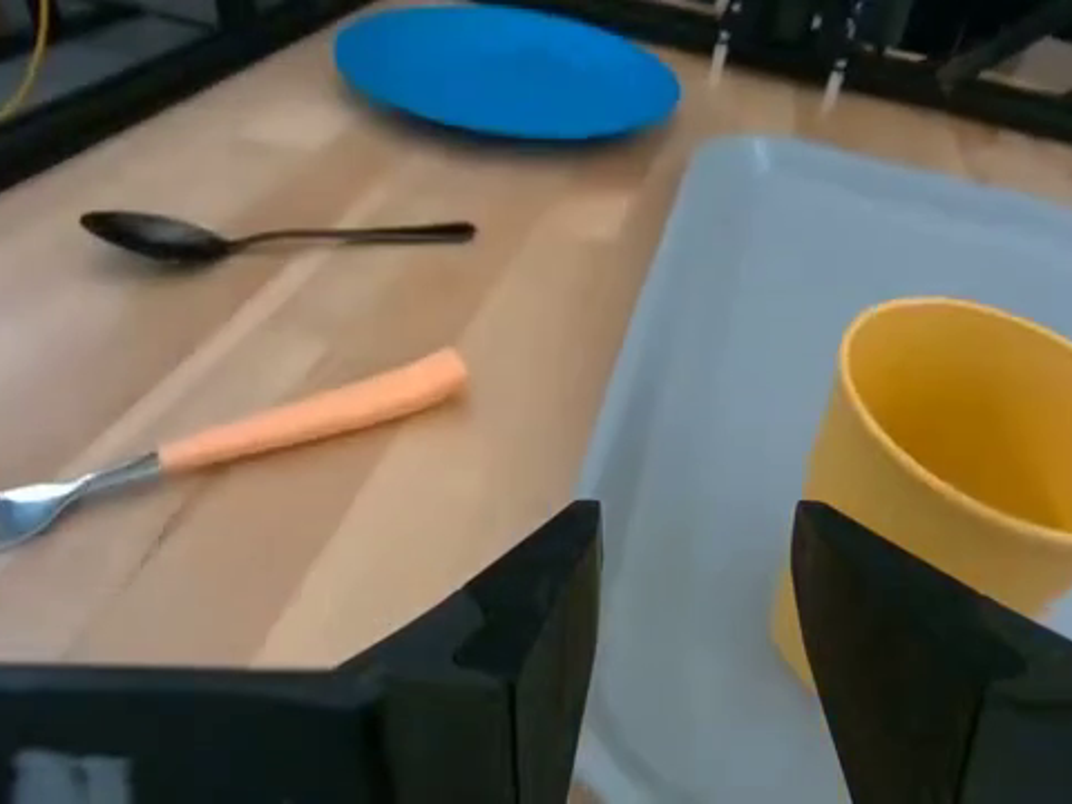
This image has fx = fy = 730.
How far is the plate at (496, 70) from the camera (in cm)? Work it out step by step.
True size ≈ 24.3 cm
Opposite edges: (336, 53), (681, 92)
Apparent size = √((681 − 336)² + (92 − 53)²) = 347 px
Depth = focal length × true size / apparent size = 730 × 24.3 / 347 = 51.1 cm
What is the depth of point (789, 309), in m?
0.377
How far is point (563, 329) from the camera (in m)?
0.333
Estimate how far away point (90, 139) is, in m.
0.391
